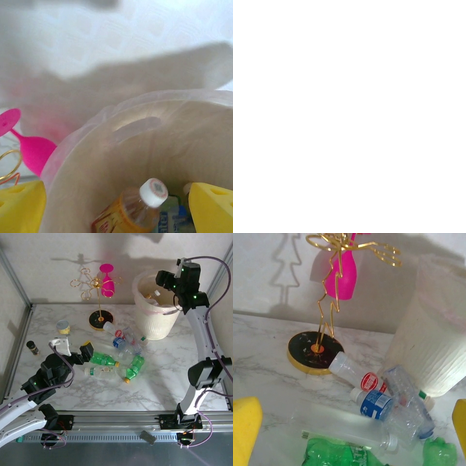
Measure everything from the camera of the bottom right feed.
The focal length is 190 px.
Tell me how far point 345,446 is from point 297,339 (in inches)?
12.35

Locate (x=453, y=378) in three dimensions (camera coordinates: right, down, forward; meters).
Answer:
(0.266, 0.074, 0.475)

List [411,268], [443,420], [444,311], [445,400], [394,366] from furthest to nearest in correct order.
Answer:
[411,268]
[445,400]
[443,420]
[394,366]
[444,311]

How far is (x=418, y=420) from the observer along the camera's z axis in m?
0.358

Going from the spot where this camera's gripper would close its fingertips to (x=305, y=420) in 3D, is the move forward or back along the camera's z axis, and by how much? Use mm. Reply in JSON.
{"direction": "forward", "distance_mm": 241}

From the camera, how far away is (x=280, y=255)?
1.642 feet

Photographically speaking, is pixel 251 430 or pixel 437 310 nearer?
pixel 251 430

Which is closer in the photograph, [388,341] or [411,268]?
[411,268]

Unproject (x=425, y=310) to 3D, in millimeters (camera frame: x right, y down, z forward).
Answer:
(174, -89, 425)

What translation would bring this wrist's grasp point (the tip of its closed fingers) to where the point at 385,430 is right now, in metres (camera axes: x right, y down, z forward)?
(0.064, 0.125, 0.262)

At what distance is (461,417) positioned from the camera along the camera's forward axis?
8.8 centimetres

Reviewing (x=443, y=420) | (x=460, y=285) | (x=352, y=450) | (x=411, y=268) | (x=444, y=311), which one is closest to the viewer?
(x=352, y=450)

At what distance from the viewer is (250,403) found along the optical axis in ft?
0.285

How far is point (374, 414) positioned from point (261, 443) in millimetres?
210

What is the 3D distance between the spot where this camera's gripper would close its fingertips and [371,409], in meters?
0.307

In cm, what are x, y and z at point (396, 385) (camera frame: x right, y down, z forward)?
(10.5, 7.9, 41.8)

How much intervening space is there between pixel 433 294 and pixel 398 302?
0.280 meters

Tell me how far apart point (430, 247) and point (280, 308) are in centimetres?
49.6

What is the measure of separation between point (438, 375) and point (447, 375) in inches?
0.91

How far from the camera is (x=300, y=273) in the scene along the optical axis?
1.776ft

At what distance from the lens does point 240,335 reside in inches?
19.89

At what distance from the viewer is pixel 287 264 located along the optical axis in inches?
20.42

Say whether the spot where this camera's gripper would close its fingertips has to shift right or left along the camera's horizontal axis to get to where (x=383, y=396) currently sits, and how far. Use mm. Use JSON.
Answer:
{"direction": "right", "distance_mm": 67}

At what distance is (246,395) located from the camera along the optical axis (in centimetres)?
38.7

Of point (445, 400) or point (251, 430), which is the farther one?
point (445, 400)

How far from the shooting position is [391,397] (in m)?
0.409

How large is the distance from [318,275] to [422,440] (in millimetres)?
507
